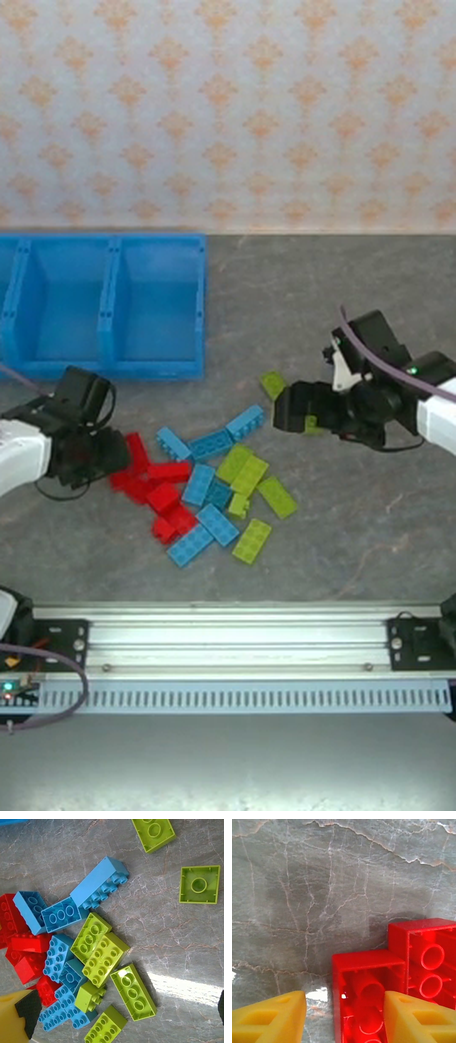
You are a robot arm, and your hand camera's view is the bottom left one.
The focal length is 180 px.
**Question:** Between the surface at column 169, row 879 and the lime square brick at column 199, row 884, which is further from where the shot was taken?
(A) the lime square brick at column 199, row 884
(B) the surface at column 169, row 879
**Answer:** B

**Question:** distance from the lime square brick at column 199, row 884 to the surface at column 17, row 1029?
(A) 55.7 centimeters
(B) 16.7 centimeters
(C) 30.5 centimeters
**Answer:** B

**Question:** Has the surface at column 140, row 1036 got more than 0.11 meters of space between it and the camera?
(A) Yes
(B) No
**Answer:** A

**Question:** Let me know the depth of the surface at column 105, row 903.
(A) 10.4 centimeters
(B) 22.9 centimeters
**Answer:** B

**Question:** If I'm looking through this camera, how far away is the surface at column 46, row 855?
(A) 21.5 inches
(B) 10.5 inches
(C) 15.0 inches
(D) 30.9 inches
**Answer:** B

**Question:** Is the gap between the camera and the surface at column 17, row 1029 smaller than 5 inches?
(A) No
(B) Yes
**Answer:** B

